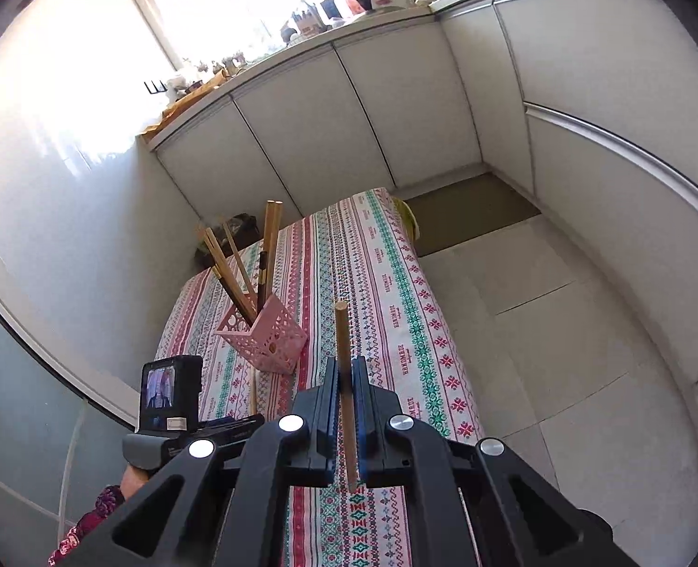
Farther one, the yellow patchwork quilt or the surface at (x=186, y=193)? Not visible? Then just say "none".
none

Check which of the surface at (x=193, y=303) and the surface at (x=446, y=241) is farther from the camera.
the surface at (x=446, y=241)

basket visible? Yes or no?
yes

